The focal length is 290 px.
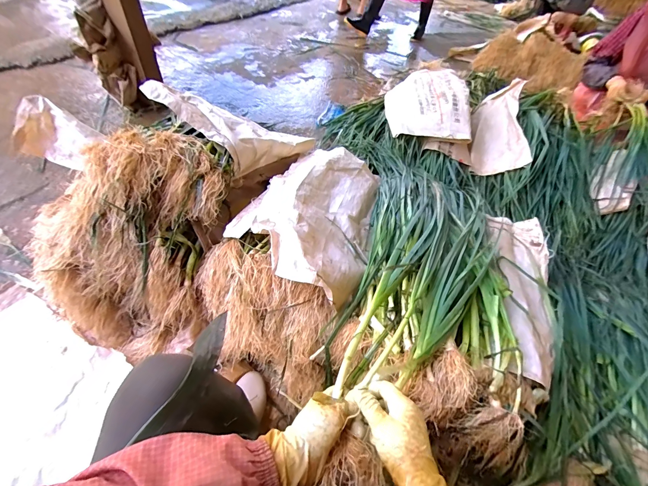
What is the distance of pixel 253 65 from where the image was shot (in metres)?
2.027

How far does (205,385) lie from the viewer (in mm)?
348

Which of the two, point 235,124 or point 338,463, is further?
point 235,124

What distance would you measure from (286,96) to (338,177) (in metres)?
1.212

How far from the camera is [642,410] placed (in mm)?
690

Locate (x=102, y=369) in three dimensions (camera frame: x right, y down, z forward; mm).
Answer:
(-525, 299, 692)

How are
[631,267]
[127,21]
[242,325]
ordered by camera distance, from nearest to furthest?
[242,325], [631,267], [127,21]

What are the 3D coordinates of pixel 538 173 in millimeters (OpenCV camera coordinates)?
(837, -273, 1140)

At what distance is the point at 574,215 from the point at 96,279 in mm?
1502

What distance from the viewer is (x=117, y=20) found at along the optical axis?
49.69 inches

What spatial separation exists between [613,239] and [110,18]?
7.337 ft

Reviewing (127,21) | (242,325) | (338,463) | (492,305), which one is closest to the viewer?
(338,463)

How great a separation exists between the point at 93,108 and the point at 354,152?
55.81 inches

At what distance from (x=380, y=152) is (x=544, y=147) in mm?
599

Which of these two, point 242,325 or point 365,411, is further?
point 242,325

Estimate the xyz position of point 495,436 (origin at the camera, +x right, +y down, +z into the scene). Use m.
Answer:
(0.280, 0.315, 0.477)

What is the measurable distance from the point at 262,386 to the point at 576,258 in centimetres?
114.8

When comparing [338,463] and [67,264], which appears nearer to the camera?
[338,463]

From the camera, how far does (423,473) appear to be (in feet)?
0.985

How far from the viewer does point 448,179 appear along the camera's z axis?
114.4 centimetres

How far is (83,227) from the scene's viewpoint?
2.043 ft

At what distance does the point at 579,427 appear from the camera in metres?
0.681

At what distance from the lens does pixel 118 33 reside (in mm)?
1312
